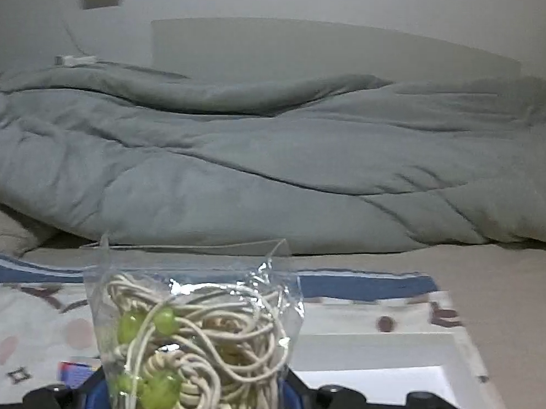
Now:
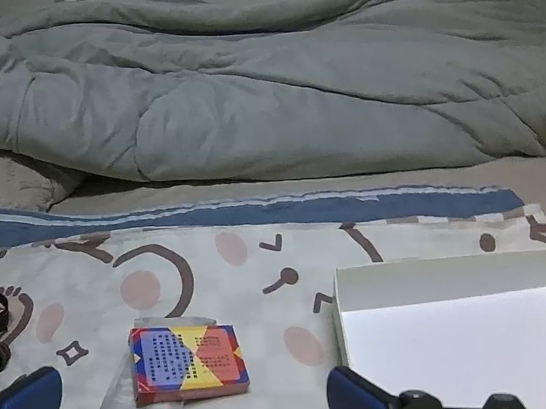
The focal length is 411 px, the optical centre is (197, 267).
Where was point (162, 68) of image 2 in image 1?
[134, 143]
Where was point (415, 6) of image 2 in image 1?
[379, 96]
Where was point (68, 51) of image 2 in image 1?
[57, 116]
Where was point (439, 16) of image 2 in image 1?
[401, 107]
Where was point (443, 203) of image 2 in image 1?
[358, 286]
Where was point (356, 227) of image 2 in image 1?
hidden
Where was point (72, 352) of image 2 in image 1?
[19, 375]
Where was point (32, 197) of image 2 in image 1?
[8, 243]
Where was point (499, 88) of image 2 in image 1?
[436, 181]
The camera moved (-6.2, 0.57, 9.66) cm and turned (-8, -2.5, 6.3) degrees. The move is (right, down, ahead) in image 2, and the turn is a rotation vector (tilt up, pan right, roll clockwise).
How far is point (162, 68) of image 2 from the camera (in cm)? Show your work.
Match in image 1: (134, 143)
Lens distortion: too large to triangulate
Depth ≈ 65.7 cm
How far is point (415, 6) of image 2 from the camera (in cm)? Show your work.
Match in image 1: (379, 96)
Lens distortion: too large to triangulate
Depth ≈ 68.3 cm
